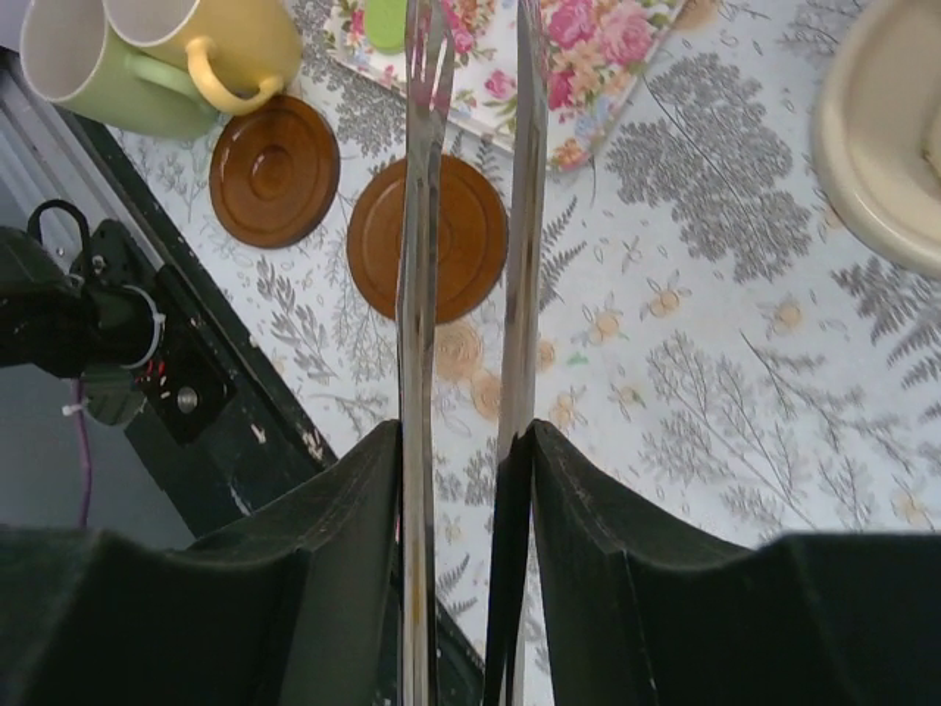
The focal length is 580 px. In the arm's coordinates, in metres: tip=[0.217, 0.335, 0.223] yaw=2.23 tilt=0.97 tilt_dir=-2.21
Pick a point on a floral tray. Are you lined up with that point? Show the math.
Floral tray: at (603, 40)
Going straight down, the gripper lands at: (595, 406)
Error right in the picture: about 0.009 m
Error up in the picture: about 0.213 m
Picture right, in the arm's axes = (cos(yaw), sin(yaw)) = (cos(2.23), sin(2.23)) = (-0.612, 0.790)
Picture up, in the arm's axes = (-sin(yaw), cos(yaw)) = (-0.790, -0.612)
Move = error right * picture right + error up * picture up = 0.009 * (-0.612, 0.790) + 0.213 * (-0.790, -0.612) = (-0.174, -0.123) m
Goal = tip + move = (0.217, 0.335) + (-0.174, -0.123) = (0.043, 0.212) m
Length of the move = sqrt((-0.174)^2 + (-0.123)^2) = 0.213 m
Lined up (within 0.02 m)? 0.213 >= 0.02, so no
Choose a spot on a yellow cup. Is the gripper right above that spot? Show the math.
Yellow cup: at (237, 47)
Going straight down, the gripper lands at: (595, 406)
Error right in the picture: about -0.205 m
Error up in the picture: about 0.222 m
Picture right, in the arm's axes = (cos(yaw), sin(yaw)) = (cos(2.23), sin(2.23)) = (-0.612, 0.790)
Picture up, in the arm's axes = (-sin(yaw), cos(yaw)) = (-0.790, -0.612)
Move = error right * picture right + error up * picture up = -0.205 * (-0.612, 0.790) + 0.222 * (-0.790, -0.612) = (-0.050, -0.298) m
Goal = tip + move = (0.217, 0.335) + (-0.050, -0.298) = (0.167, 0.037) m
Length of the move = sqrt((-0.050)^2 + (-0.298)^2) = 0.302 m
Lined up (within 0.02 m)? 0.302 >= 0.02, so no
